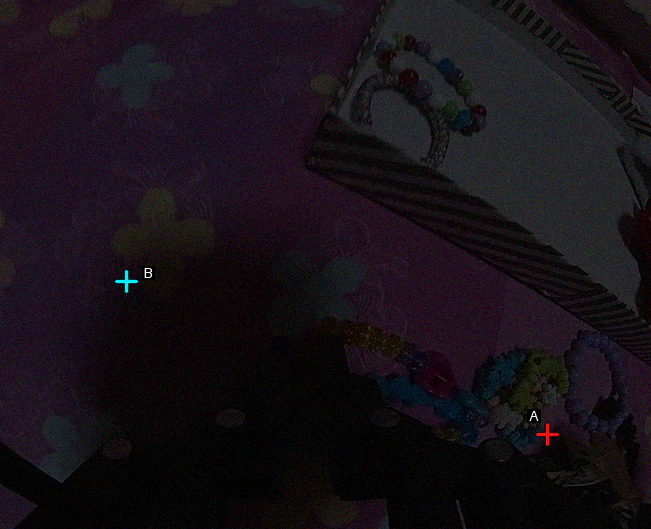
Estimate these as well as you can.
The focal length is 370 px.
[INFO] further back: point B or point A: Point A.
